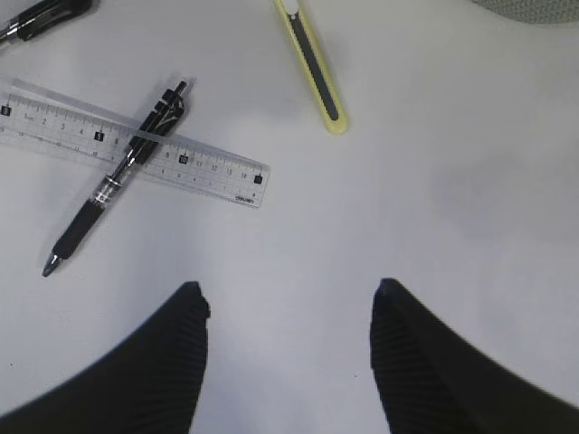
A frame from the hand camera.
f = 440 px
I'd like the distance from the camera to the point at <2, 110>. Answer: ~251 millimetres.
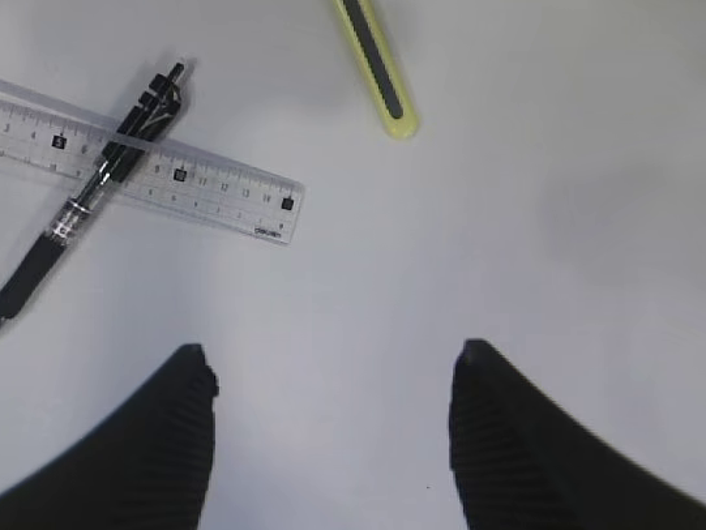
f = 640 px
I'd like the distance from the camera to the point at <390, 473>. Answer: ~322 millimetres.
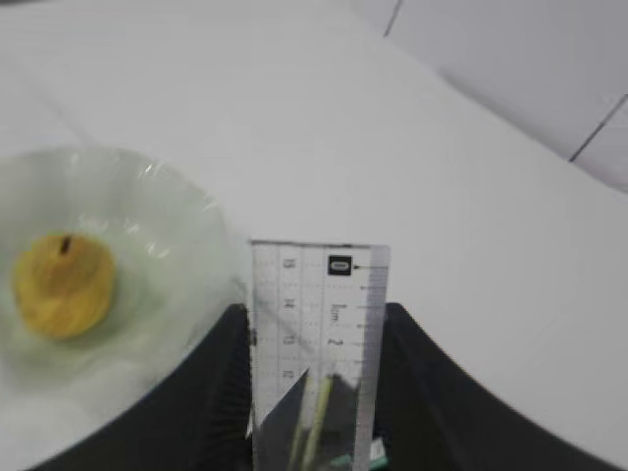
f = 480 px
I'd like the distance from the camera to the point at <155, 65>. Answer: ~655 millimetres.
